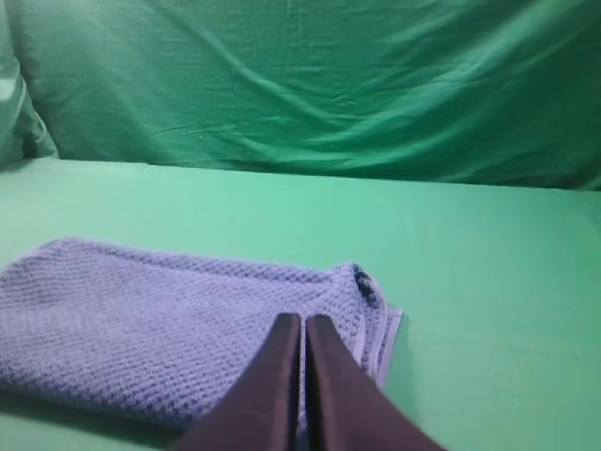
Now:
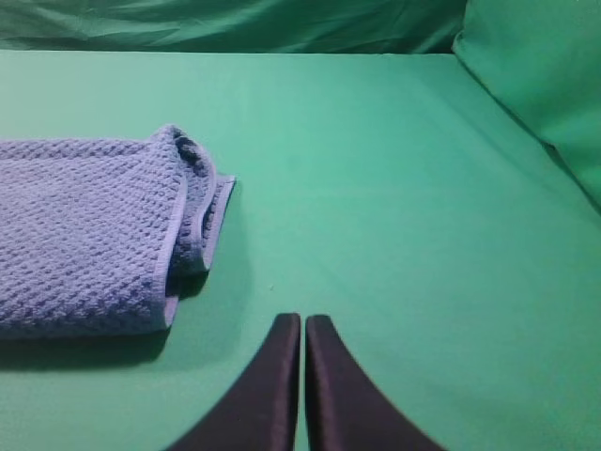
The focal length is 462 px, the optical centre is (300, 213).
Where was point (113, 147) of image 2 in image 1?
[303, 275]
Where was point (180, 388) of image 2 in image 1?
out of view
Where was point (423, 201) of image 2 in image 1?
[596, 364]
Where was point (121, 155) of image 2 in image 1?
[310, 283]
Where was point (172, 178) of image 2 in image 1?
[354, 315]
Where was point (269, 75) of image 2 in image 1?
[433, 206]
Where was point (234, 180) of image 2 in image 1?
[401, 314]
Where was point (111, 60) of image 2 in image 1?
[295, 184]
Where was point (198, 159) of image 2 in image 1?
[372, 292]
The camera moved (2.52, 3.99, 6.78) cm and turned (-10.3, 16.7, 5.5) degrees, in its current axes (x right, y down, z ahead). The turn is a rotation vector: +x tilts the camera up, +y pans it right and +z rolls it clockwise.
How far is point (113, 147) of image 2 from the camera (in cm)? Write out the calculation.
In image 1: (303, 275)
Lens distortion: small
With the camera's turn undone = (303, 275) rotated by (10.3, -16.7, -5.5) degrees = (167, 198)
Disparity in x = 167 − 113 = 54 px
Pixels from centre = 167 − 300 = -133 px
Depth = (focal length × move right − pixels from centre × move ahead) ÷ disparity = (462 × 2.52 − (-133) × 6.78) ÷ 54 = (1164.24 − (-901.74)) ÷ 54 = 2065.98 ÷ 54 = 38.3 cm
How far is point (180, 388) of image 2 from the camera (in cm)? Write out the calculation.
In image 1: out of view, so can't triangulate
Depth by eye ≈ 24.4 cm
